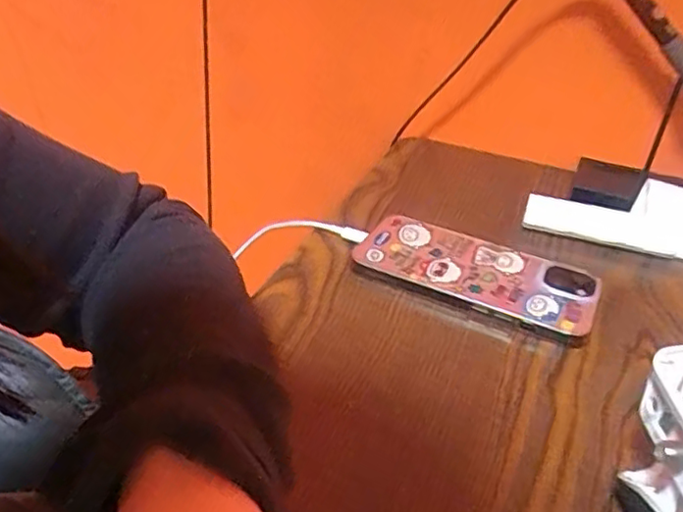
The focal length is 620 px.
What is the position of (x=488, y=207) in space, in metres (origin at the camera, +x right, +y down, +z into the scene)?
(0.145, -0.048, 0.616)

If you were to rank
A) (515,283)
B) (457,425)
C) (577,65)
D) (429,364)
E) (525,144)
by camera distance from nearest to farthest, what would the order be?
(457,425)
(429,364)
(515,283)
(577,65)
(525,144)

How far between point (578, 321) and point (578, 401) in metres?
0.051

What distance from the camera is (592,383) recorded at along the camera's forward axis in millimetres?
309

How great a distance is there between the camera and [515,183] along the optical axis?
560 mm

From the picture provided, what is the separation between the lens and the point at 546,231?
427 millimetres

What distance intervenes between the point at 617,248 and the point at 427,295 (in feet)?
0.480

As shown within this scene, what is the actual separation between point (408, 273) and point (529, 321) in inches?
2.85

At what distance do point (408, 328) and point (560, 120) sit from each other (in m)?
0.451

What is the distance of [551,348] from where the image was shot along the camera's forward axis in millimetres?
325

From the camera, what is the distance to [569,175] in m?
0.524

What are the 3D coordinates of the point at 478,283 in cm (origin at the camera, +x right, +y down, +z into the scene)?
(7.8, 1.6, 35.7)

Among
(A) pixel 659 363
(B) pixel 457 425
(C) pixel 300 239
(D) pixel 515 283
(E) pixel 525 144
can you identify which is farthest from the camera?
(E) pixel 525 144

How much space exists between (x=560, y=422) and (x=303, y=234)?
0.641ft

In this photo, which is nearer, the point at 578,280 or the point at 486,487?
the point at 486,487

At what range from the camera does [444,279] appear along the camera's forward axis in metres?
0.359

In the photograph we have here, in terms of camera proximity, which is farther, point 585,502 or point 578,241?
point 578,241

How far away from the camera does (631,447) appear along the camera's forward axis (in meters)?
0.277

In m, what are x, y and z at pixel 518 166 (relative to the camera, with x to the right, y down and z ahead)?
(0.153, -0.078, 0.539)

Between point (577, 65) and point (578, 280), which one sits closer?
point (578, 280)

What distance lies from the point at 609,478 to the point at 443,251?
0.532ft

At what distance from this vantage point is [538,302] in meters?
0.347

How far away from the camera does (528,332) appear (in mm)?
336
